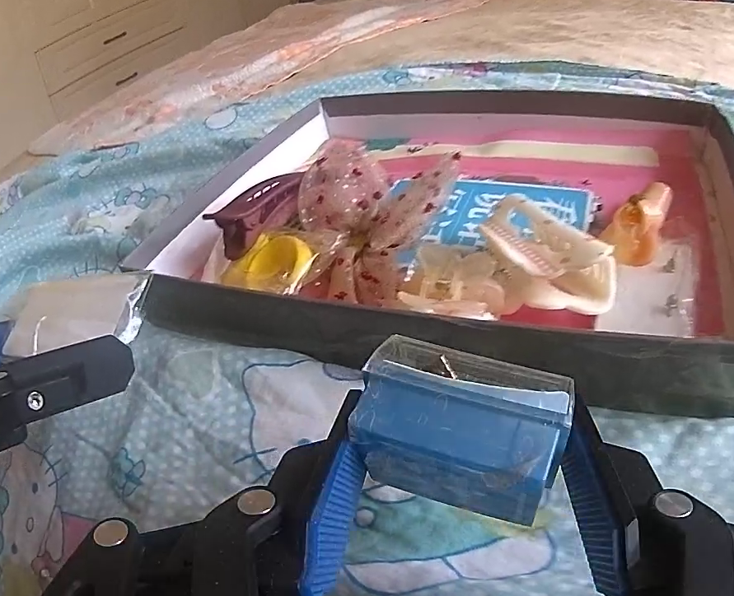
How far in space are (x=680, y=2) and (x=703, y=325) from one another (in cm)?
96.9

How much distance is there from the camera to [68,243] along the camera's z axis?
35.4cm

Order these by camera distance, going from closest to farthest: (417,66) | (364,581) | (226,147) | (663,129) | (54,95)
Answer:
1. (364,581)
2. (663,129)
3. (226,147)
4. (417,66)
5. (54,95)

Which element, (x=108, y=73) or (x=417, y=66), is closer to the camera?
(x=417, y=66)

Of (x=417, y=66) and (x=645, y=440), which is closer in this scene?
(x=645, y=440)

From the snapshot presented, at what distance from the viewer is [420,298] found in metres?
0.19

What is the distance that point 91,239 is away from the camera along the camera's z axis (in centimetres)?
33.9

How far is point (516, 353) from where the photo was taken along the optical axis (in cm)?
15.9

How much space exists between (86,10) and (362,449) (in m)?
2.42

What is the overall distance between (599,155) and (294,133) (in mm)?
222

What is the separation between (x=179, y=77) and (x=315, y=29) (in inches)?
13.38

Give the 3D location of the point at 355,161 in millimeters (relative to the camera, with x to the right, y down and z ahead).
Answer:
(-7, -69, 254)

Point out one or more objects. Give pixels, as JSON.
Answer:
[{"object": "clear lid", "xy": [465, 429]}]

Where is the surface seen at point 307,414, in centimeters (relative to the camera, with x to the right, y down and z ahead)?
(-2.3, 4.4, 18.9)

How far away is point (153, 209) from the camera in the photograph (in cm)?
40.2

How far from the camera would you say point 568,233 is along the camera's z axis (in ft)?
0.60

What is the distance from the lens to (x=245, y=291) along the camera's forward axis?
0.663 feet

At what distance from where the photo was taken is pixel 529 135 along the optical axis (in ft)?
1.07
